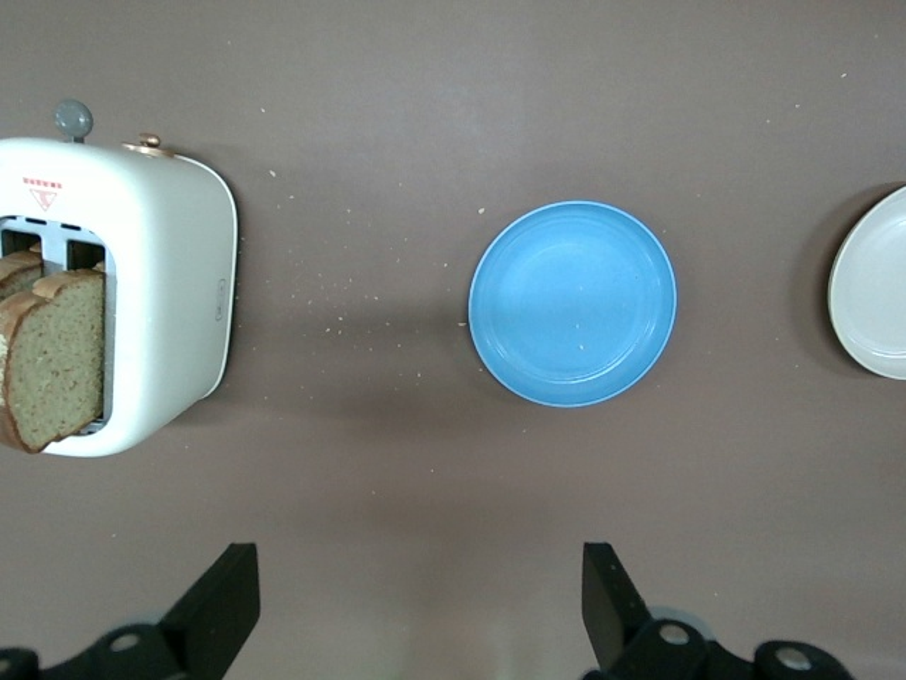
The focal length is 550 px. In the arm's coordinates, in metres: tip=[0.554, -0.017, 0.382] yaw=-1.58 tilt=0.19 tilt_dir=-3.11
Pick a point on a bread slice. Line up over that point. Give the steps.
Bread slice: at (51, 325)
Spot straight below the gripper: (442, 299)
Gap right in the picture ≈ -0.240 m
Gap up in the picture ≈ 0.030 m (measured parallel to the ground, though from here the point appears below the landing spot)
Picture right, in the arm's axes = (cos(yaw), sin(yaw)) = (cos(-1.58), sin(-1.58)) = (-0.009, -1.000)
Picture up, in the arm's axes = (-sin(yaw), cos(yaw)) = (1.000, -0.009)
Move = gap right × picture right + gap up × picture up = -0.240 × (-0.009, -1.000) + 0.030 × (1.000, -0.009) = (0.032, 0.240) m
Target = tip + move = (0.554, -0.017) + (0.032, 0.240) = (0.586, 0.223) m
Distance to move = √(0.032² + 0.240²) = 0.242 m
Lined up before the move (within 0.02 m)? 0.242 ≥ 0.02, so no
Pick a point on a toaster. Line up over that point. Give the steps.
Toaster: at (139, 208)
Spot straight below the gripper: (442, 299)
Gap right in the picture ≈ -0.198 m
Gap up in the picture ≈ 0.097 m
Picture right, in the arm's axes = (cos(yaw), sin(yaw)) = (cos(-1.58), sin(-1.58)) = (-0.009, -1.000)
Picture up, in the arm's axes = (-sin(yaw), cos(yaw)) = (1.000, -0.009)
Move = gap right × picture right + gap up × picture up = -0.198 × (-0.009, -1.000) + 0.097 × (1.000, -0.009) = (0.099, 0.197) m
Target = tip + move = (0.554, -0.017) + (0.099, 0.197) = (0.653, 0.180) m
Distance to move = √(0.099² + 0.197²) = 0.220 m
Lined up before the move (within 0.02 m)? 0.220 ≥ 0.02, so no
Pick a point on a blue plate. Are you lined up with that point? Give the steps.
Blue plate: at (574, 286)
Spot straight below the gripper: (442, 299)
Gap right in the picture ≈ 0.128 m
Gap up in the picture ≈ 0.010 m
Picture right, in the arm's axes = (cos(yaw), sin(yaw)) = (cos(-1.58), sin(-1.58)) = (-0.009, -1.000)
Picture up, in the arm's axes = (-sin(yaw), cos(yaw)) = (1.000, -0.009)
Move = gap right × picture right + gap up × picture up = 0.128 × (-0.009, -1.000) + 0.010 × (1.000, -0.009) = (0.009, -0.128) m
Target = tip + move = (0.554, -0.017) + (0.009, -0.128) = (0.563, -0.145) m
Distance to move = √(0.009² + (-0.128)²) = 0.128 m
Lined up (within 0.02 m)? 0.128 ≥ 0.02, so no
